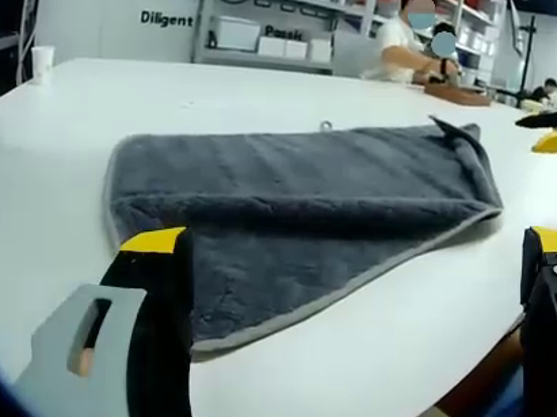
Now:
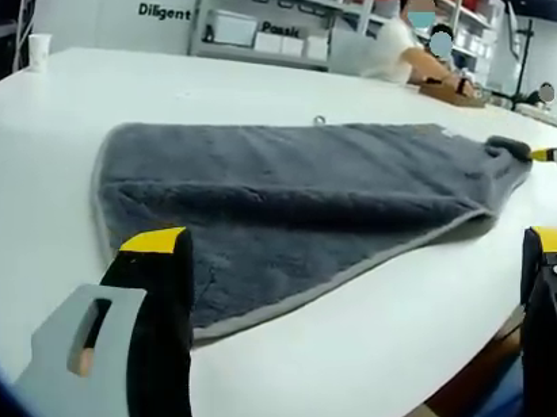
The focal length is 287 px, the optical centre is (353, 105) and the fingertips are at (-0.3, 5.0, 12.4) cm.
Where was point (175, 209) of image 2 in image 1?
[187, 222]
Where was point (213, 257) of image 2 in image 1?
[227, 269]
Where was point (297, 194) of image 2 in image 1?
[307, 203]
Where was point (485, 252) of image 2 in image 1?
[492, 253]
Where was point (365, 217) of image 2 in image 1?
[375, 223]
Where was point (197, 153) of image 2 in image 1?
[205, 164]
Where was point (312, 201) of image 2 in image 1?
[322, 209]
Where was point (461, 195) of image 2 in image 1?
[469, 197]
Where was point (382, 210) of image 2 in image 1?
[391, 216]
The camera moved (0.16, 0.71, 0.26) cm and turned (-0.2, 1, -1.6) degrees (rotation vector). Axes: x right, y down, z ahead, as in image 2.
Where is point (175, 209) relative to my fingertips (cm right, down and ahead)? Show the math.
In image 1: (187, 222)
Lens distortion: too large to triangulate
Depth by eye ≈ 18.7 cm
Right of the camera ≈ -14.3 cm
Down from the camera ≈ 8.3 cm
From the fingertips = (right, down, depth) - fingertips = (-14.3, 8.3, 18.7) - (-0.3, 5.0, 12.4) = (-14.0, 3.3, 6.3) cm
Between the fingers? no
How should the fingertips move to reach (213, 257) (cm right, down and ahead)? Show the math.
In image 1: (227, 269)
Lens distortion: too large to triangulate
Depth by eye ≈ 15.9 cm
Right of the camera ≈ -9.6 cm
Down from the camera ≈ 10.4 cm
From the fingertips = (right, down, depth) - fingertips = (-9.6, 10.4, 15.9) - (-0.3, 5.0, 12.4) = (-9.3, 5.4, 3.5) cm
Between the fingers? no
